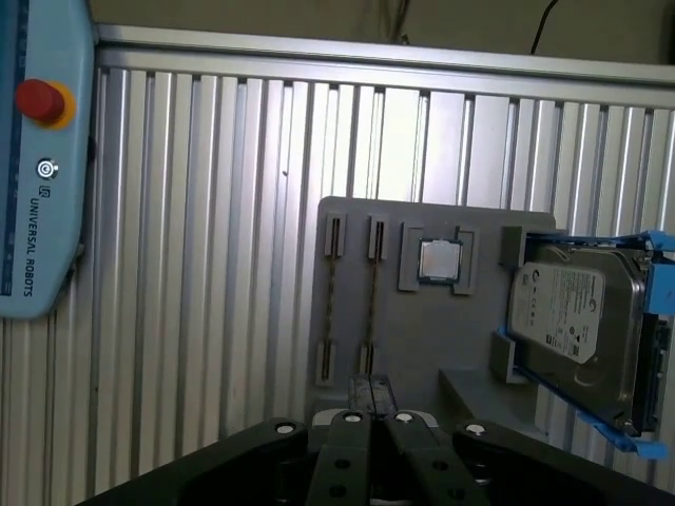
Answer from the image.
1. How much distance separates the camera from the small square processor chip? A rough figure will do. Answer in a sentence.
The camera sees the small square processor chip at a depth of 35 centimetres.
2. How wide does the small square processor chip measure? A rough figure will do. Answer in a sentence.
Side to side, the width of the small square processor chip is about 3 centimetres.
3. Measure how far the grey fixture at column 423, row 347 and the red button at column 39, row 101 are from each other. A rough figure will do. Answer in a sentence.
Taking depth into account, the grey fixture and the red button are 36 centimetres apart.
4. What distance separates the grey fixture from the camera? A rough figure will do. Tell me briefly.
The grey fixture is at a depth of 37 centimetres.
